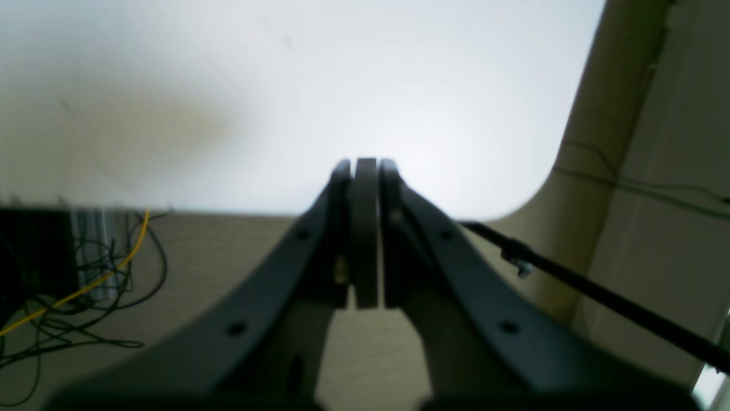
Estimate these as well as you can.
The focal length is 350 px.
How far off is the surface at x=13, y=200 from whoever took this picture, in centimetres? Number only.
15.7
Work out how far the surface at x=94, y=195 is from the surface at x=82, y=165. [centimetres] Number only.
1.4
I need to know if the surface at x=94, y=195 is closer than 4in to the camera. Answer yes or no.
No.
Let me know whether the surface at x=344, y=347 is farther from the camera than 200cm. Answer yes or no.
No.
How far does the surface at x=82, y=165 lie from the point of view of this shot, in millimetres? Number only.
159
